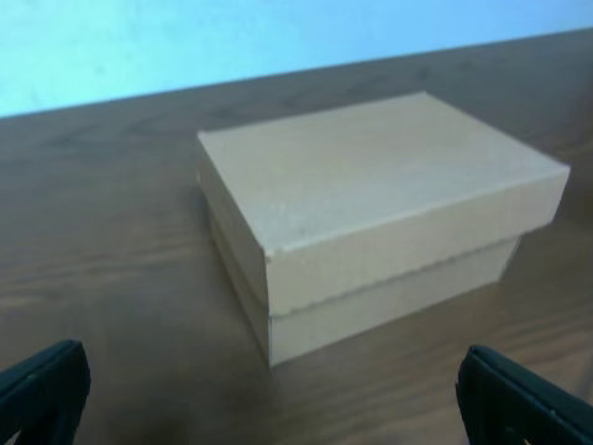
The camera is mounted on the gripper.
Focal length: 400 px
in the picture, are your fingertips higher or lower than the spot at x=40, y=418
higher
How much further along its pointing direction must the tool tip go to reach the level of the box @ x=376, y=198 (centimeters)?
13.6 centimeters
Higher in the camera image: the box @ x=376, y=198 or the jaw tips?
the box @ x=376, y=198
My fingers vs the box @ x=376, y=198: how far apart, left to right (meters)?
0.059 meters to the right
